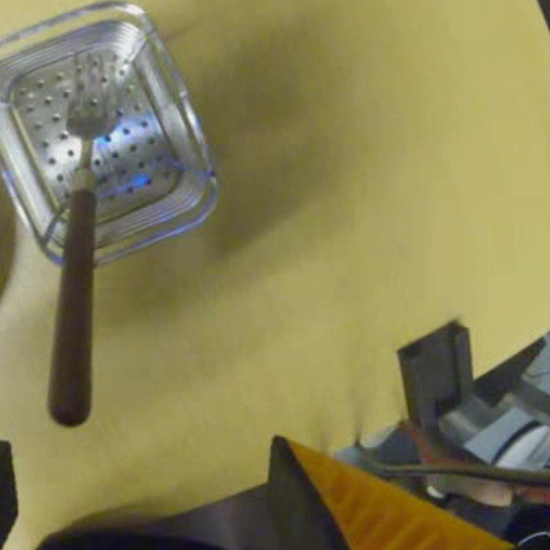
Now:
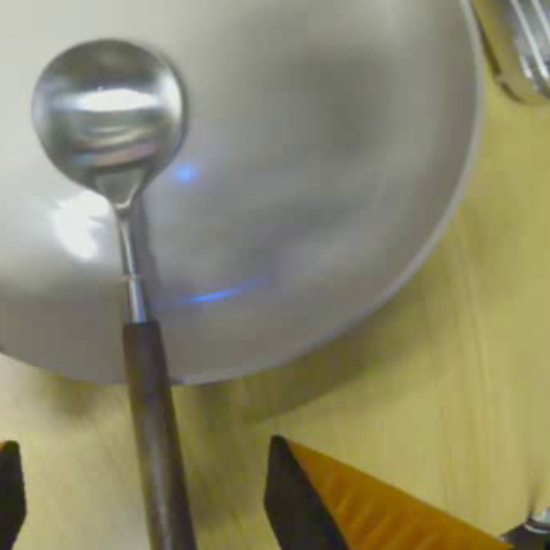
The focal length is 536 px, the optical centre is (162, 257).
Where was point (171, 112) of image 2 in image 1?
out of view
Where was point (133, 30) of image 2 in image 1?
out of view
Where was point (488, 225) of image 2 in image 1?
hidden
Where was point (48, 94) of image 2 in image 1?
out of view
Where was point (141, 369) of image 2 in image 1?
out of view
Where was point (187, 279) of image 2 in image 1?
out of view
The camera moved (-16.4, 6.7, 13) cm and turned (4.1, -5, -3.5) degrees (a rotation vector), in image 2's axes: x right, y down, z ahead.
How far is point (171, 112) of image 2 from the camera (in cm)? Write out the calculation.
Same point in image 1: out of view, so can't triangulate
Depth: about 16.4 cm
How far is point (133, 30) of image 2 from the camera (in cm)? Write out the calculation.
Same point in image 1: out of view, so can't triangulate
Depth: about 16.3 cm
